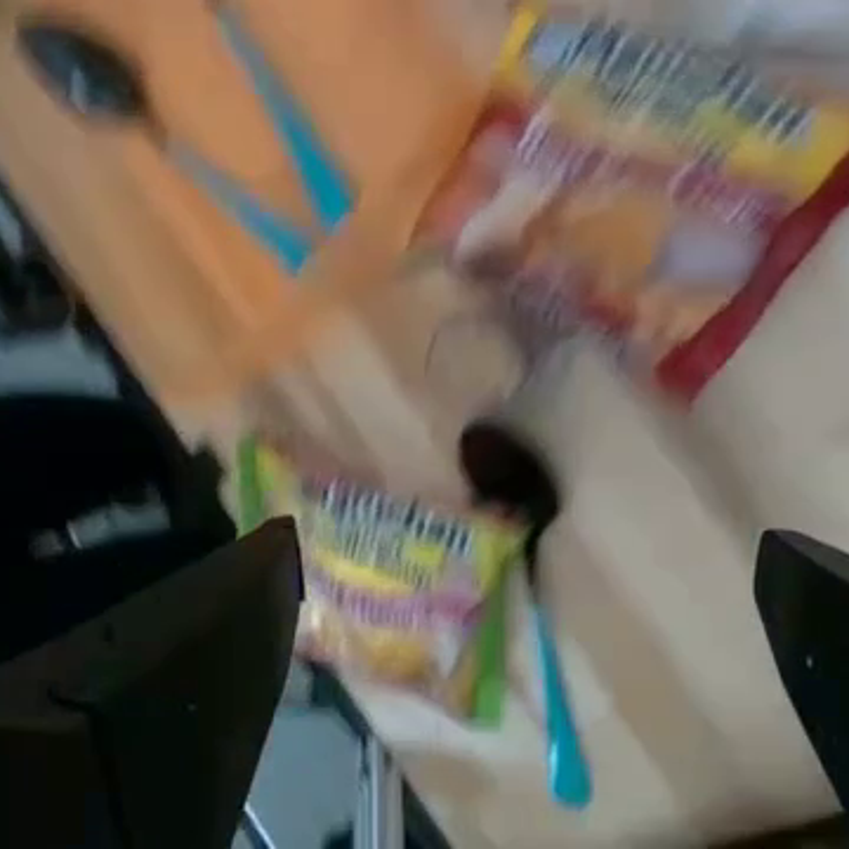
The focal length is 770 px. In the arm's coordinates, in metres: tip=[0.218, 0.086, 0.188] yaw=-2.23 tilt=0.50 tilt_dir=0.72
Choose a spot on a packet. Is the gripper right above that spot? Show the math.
Packet: at (666, 175)
Spot straight below the gripper: (750, 349)
Gap right in the image: about -0.022 m
Gap up in the image: about 0.059 m
Image right, in the arm's axes = (cos(yaw), sin(yaw)) = (cos(-2.23), sin(-2.23)) = (-0.612, -0.790)
Image up, in the arm's axes = (-sin(yaw), cos(yaw)) = (0.790, -0.612)
Move = gap right * image right + gap up * image up = -0.022 * (-0.612, -0.790) + 0.059 * (0.790, -0.612) = (0.060, -0.019) m
New position = tip + move = (0.218, 0.086) + (0.060, -0.019) = (0.278, 0.067) m
Length of the move = sqrt(0.060^2 + (-0.019)^2) = 0.063 m
Lined up (within 0.02 m)? 0.063 >= 0.02, so no
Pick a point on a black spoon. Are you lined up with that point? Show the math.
Black spoon: at (520, 510)
Spot straight below the gripper: (750, 349)
Gap right in the image: about -0.087 m
Gap up in the image: about -0.077 m
Image right, in the arm's axes = (cos(yaw), sin(yaw)) = (cos(-2.23), sin(-2.23)) = (-0.612, -0.790)
Image up, in the arm's axes = (-sin(yaw), cos(yaw)) = (0.790, -0.612)
Move = gap right * image right + gap up * image up = -0.087 * (-0.612, -0.790) + (-0.077) * (0.790, -0.612) = (-0.008, 0.116) m
New position = tip + move = (0.218, 0.086) + (-0.008, 0.116) = (0.210, 0.202) m
Length of the move = sqrt((-0.008)^2 + 0.116^2) = 0.116 m
Lined up (within 0.02 m)? 0.116 >= 0.02, so no
